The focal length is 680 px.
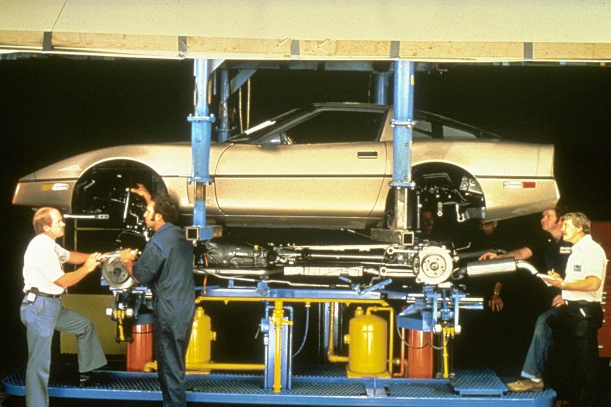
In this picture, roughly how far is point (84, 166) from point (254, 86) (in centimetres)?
343

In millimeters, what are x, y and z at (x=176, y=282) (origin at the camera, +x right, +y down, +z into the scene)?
(-971, 597, 5117)

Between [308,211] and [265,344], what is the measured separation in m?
1.25

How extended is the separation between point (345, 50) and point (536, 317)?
4.74 m

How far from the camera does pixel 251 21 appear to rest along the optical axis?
490cm

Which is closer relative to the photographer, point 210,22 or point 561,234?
point 210,22

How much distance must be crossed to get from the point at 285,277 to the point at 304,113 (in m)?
1.69

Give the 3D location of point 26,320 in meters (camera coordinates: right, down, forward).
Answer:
(-2.14, 0.90, 5.19)

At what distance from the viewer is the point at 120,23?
488 cm

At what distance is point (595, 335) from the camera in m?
5.29

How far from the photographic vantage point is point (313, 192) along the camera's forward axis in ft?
19.7

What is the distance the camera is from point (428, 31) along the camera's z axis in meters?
4.86

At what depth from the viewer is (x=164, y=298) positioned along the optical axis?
5.10 m

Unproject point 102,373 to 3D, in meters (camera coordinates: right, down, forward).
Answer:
(-1.72, 1.44, 5.75)

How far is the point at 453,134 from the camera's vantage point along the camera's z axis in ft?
20.6

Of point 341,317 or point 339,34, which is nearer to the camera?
point 339,34

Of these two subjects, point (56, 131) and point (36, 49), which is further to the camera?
point (56, 131)

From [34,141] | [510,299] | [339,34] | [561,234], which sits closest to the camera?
[339,34]

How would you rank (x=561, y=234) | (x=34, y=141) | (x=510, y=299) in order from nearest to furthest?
(x=561, y=234) → (x=510, y=299) → (x=34, y=141)

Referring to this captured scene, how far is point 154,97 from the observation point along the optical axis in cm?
922

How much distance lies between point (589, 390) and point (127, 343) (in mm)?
3905

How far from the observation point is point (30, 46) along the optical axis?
481 centimetres

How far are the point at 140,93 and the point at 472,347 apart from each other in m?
5.42
